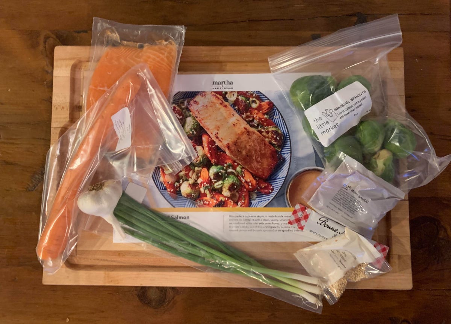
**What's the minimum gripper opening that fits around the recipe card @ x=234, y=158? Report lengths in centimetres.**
Around 24.1 cm, I'd say.

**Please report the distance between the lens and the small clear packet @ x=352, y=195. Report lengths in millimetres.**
The camera is 527 mm from the small clear packet @ x=352, y=195.

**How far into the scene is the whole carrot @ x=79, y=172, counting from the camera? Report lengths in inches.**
Maybe 21.0 in.

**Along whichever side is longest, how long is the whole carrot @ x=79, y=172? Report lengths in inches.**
About 10.0 in, I think.

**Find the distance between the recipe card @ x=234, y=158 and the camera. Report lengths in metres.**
0.560 m or so.

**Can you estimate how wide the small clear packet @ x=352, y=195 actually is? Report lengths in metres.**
That'd be about 0.103 m.

